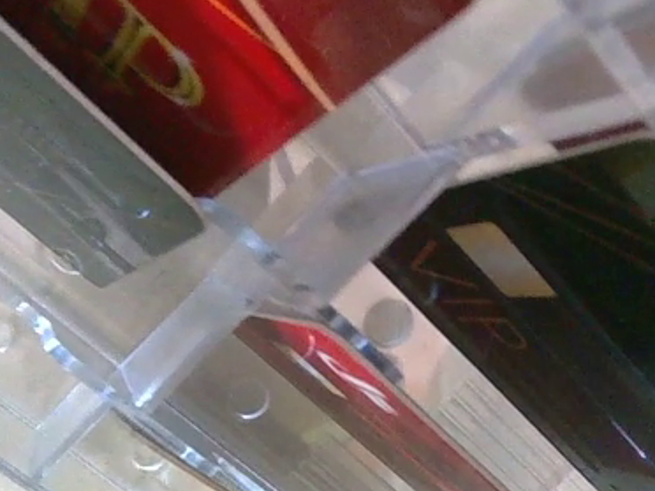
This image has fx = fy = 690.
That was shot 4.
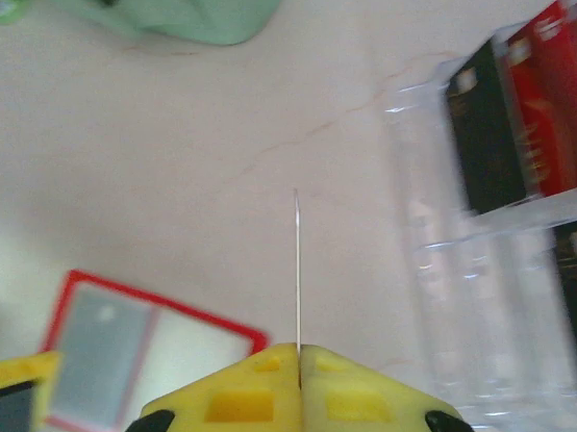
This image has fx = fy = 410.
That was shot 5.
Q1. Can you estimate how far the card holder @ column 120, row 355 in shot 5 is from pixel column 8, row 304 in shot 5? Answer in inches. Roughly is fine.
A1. ~4 inches.

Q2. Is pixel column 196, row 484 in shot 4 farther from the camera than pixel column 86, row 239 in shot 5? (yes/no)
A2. No.

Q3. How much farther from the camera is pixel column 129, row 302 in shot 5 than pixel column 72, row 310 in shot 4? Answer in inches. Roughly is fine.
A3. 7 inches.

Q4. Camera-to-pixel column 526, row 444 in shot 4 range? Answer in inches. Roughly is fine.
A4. ~6 inches.

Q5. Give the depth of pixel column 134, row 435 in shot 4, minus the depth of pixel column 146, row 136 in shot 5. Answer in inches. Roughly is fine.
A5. -7 inches.

